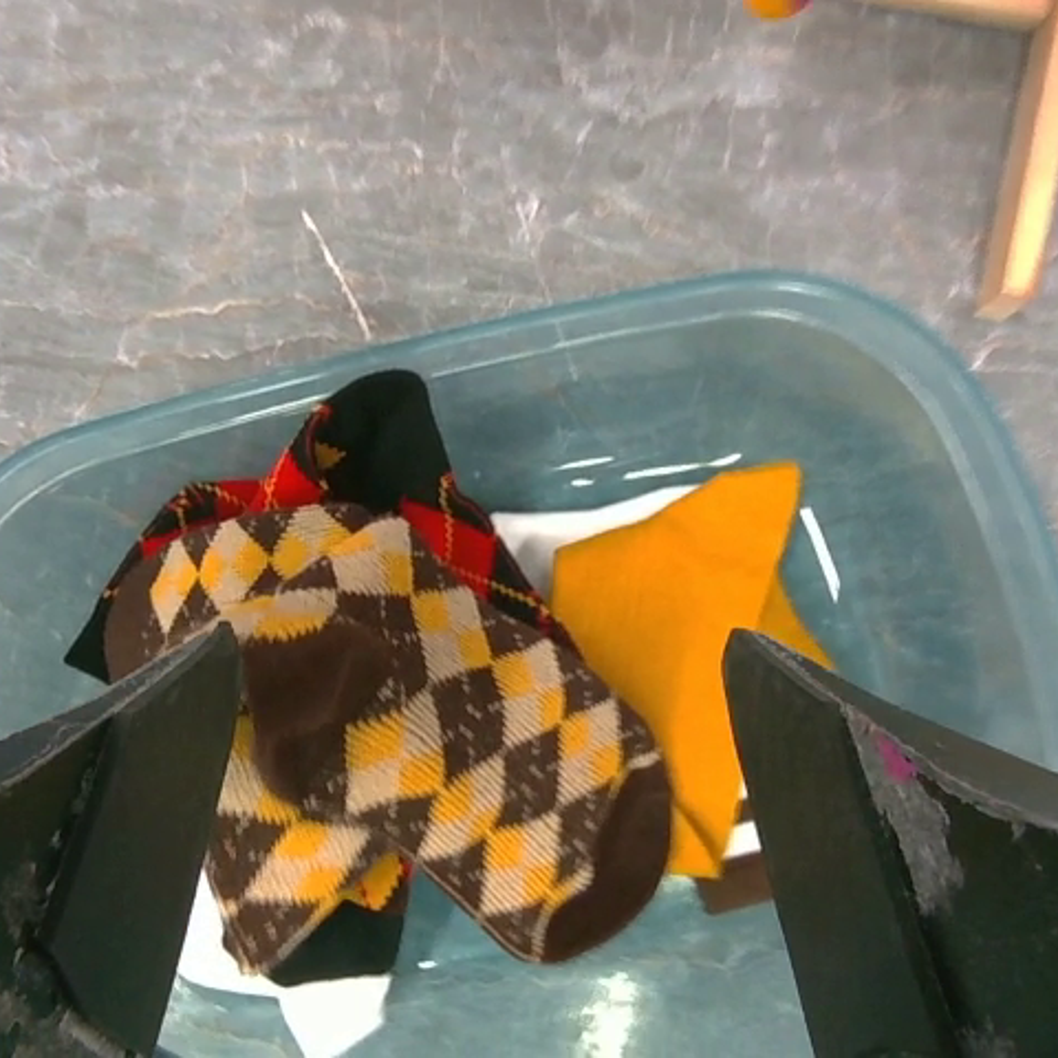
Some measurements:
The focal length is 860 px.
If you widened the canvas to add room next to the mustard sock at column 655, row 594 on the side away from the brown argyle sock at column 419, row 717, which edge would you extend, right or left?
right
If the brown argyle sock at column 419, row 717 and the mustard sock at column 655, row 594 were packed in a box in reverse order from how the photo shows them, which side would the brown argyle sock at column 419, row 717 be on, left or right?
right
